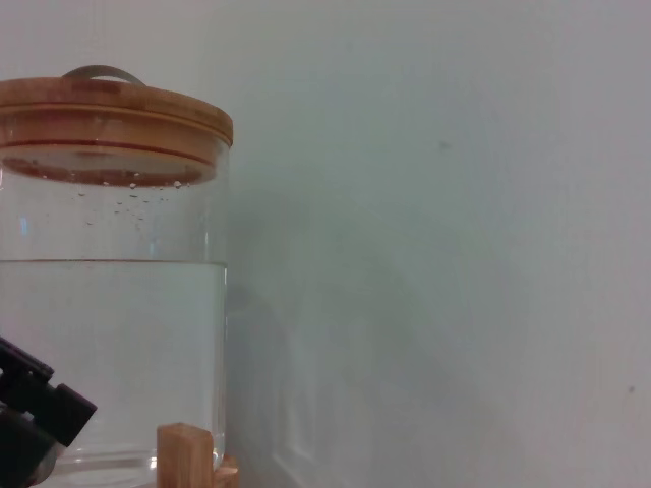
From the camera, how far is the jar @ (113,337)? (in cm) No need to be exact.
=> 33 centimetres
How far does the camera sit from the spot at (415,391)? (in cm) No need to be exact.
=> 41 centimetres
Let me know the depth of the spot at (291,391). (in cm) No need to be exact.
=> 46 centimetres
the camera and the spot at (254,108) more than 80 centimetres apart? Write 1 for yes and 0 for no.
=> 0
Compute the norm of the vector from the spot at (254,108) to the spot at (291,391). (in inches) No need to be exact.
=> 9 inches
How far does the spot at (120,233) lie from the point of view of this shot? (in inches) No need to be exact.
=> 13 inches
